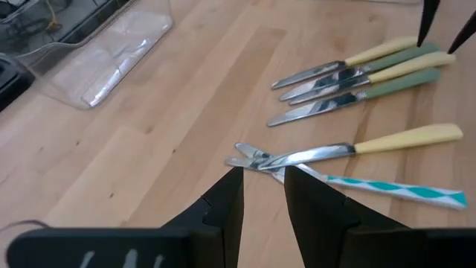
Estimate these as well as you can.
(1) Going by the photo, to move the shiny blade near [332, 66] to where the green-handled knife near [427, 75] is, would you go right or left?
Solution: right
(2) Answer right or left: where is the patterned handle near [448, 198] relative to the shiny blade near [332, 66] in the photo?
Solution: right
(3) Would the fingertips end up beyond the patterned handle near [448, 198] if the gripper moved forward exactly 0.07 m? (yes/no)
Solution: no
(4) Toward the shiny blade near [332, 66]: does the patterned handle near [448, 198] go closer to the camera or farther from the camera?
Solution: farther
(5) Moving the gripper 0.1 m ahead, are its fingertips left short of the green-handled knife near [427, 75]? (yes/no)
Solution: yes
